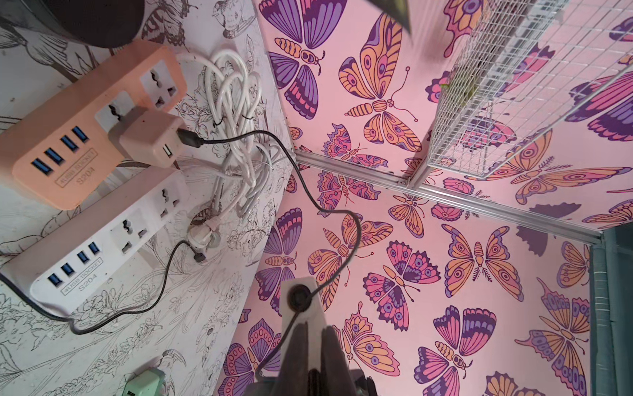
Need to know the nearer one: the surface at <419, 61> or the surface at <422, 382>. Answer in JSON. Answer: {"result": "surface at <419, 61>"}
Estimate, in the real 3D scene, the distance from the surface at <422, 382> to the surface at <214, 330>. I need it in m. Answer in JSON. Answer: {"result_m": 0.563}
am i right that the surface at <214, 330> is further from camera than the surface at <365, 367>
Answer in JSON. Answer: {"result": false}
In terms of distance to the camera, which is greater: the surface at <79, 107> or the surface at <281, 279>? Answer in JSON. Answer: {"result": "surface at <281, 279>"}
what's the real distance the surface at <281, 279> to the surface at <419, 61>
I need it in m. Answer in JSON. Answer: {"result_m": 0.644}
From this vantage point, how far off is the surface at <236, 190> (m)? Answer in JSON. Answer: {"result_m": 0.498}
Measure the surface at <79, 107> to the surface at <236, 190>, straight line. I need it in m. Answer in JSON. Answer: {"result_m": 0.321}
